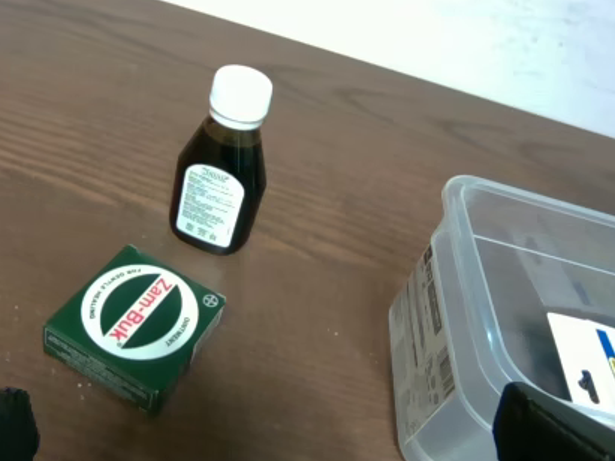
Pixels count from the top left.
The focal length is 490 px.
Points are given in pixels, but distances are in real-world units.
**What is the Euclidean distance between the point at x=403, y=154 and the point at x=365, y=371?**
9.6in

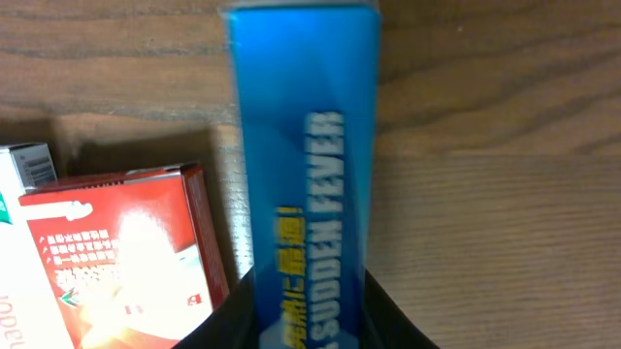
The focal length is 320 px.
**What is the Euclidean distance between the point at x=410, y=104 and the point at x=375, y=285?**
4.1in

